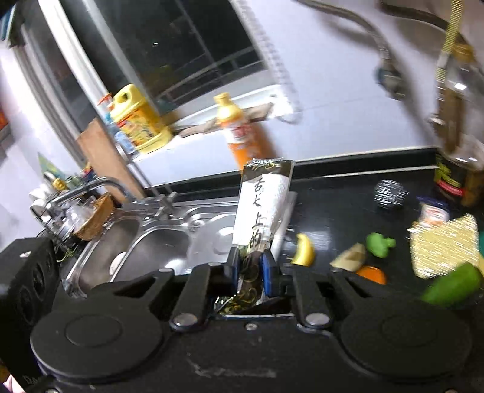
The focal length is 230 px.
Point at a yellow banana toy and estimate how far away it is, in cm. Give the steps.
Position in the image: (305, 255)
Endpoints: (296, 248), (315, 251)
Apparent size = sqrt((315 - 296)^2 + (251 - 248)^2) = 19 px
Real size: about 3.0 cm
Depth = focal length * real size / apparent size = 230 * 3.0 / 19 = 36.3 cm
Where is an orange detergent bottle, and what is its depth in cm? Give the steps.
Position in the image: (239, 133)
Endpoints: (224, 134), (249, 122)
Apparent size = sqrt((249 - 224)^2 + (134 - 122)^2) = 28 px
Real size: about 5.6 cm
Depth = focal length * real size / apparent size = 230 * 5.6 / 28 = 46.0 cm
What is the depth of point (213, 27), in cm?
43.3
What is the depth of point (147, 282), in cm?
7.9
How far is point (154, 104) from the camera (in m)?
0.670
